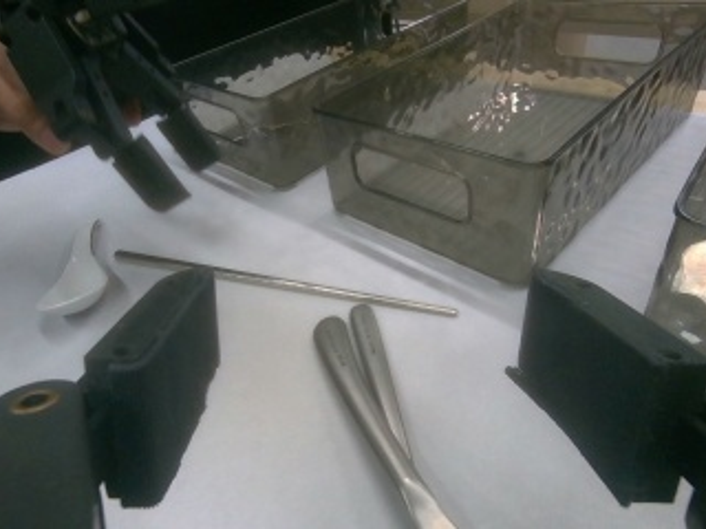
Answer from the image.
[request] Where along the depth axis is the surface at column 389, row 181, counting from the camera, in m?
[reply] 0.300
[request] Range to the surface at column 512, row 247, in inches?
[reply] 9.8
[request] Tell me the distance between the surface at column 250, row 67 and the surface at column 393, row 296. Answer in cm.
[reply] 31.9
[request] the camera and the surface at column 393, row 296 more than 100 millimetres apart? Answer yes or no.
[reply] yes
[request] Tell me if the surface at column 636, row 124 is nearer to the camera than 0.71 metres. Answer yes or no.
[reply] yes
